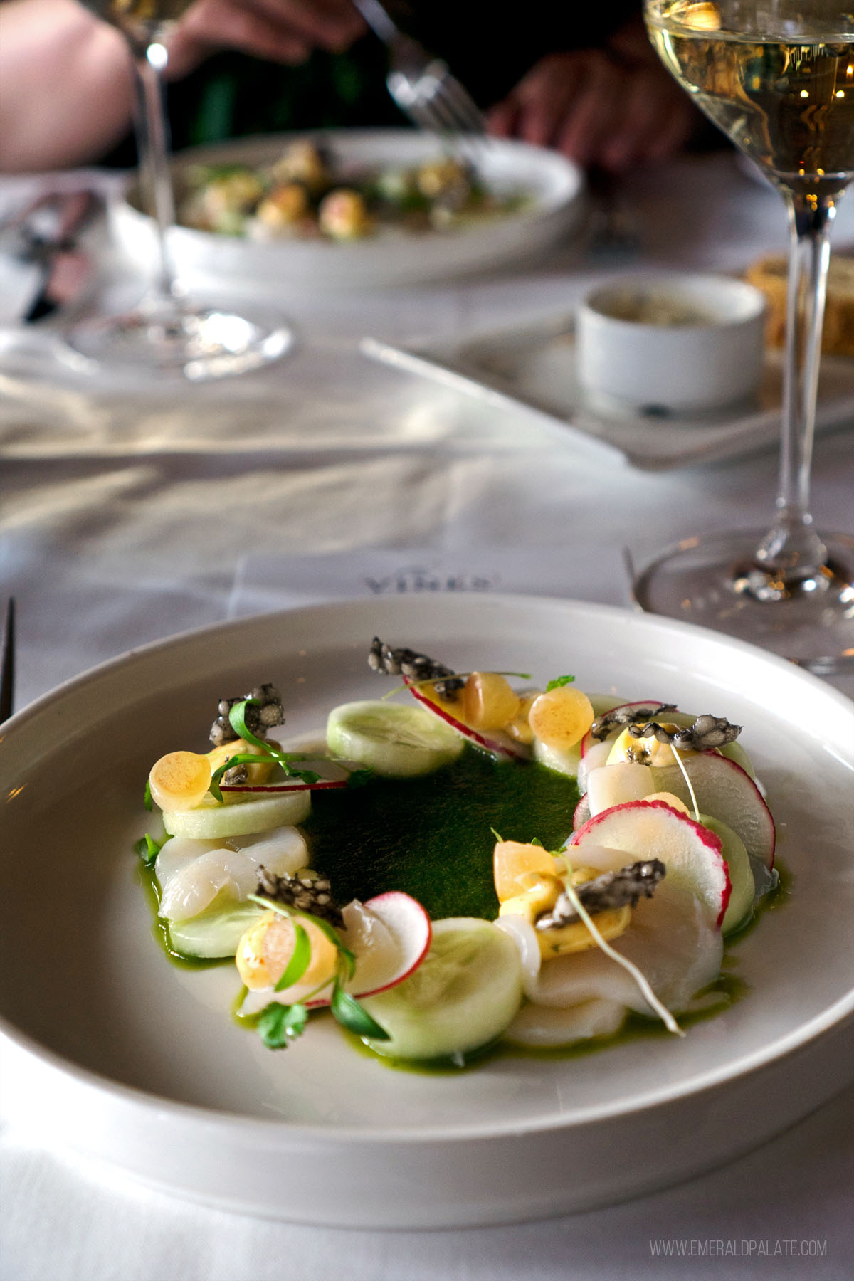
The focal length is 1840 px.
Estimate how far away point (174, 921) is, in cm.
50.8
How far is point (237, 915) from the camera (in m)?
0.503
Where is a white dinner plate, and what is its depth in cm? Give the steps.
Location: (387, 245)
Edges: (118, 241), (583, 203)
Size in the image = √((583 − 118)² + (241 − 203)²) = 467 px
Actual size ≈ 24.7 cm
Depth = focal length × actual size ÷ size in the image = 1840 × 24.7 ÷ 467 = 97.3 cm
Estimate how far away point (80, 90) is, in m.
1.301
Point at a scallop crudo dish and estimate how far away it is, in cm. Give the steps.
Location: (460, 858)
Edges: (142, 858), (772, 858)
Size in the image = 772 − 142 = 630 px
Actual size ≈ 17.5 cm
Depth = focal length × actual size ÷ size in the image = 1840 × 17.5 ÷ 630 = 51.1 cm
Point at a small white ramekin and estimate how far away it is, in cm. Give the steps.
Location: (671, 347)
Edges: (576, 354), (762, 336)
Size in the image = √((762 − 576)² + (354 − 336)²) = 187 px
Actual size ≈ 7.9 cm
Depth = focal length × actual size ÷ size in the image = 1840 × 7.9 ÷ 187 = 77.7 cm
